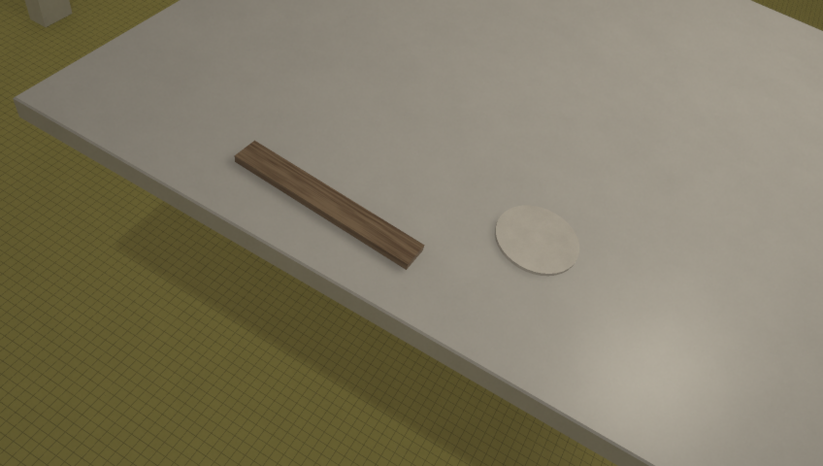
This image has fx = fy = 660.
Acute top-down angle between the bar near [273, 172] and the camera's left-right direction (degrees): 32 deg
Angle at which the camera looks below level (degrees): 49 deg
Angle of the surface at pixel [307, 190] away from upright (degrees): 90 deg
